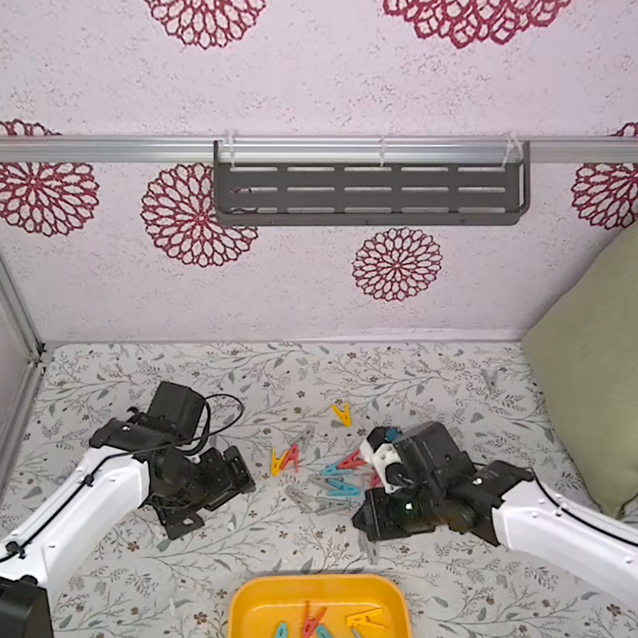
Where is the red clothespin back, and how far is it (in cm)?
(313, 620), 87.3 cm
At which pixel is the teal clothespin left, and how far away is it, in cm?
(281, 636), 85.3 cm
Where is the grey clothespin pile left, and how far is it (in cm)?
(307, 499), 100.2 cm
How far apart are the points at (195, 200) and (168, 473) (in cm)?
57.4
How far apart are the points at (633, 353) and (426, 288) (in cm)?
40.3
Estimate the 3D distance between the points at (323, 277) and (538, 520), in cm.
72.0
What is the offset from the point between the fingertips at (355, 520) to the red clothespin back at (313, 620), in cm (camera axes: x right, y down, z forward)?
-6.0, 14.5, 0.6
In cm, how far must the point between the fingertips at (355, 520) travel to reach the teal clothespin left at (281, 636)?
19.3
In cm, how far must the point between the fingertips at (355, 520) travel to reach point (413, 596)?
15.9
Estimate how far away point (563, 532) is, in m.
0.549
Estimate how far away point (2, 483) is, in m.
1.058
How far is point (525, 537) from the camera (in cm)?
59.1
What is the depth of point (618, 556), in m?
0.505
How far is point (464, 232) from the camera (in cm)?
110.4
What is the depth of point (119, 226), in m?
1.073
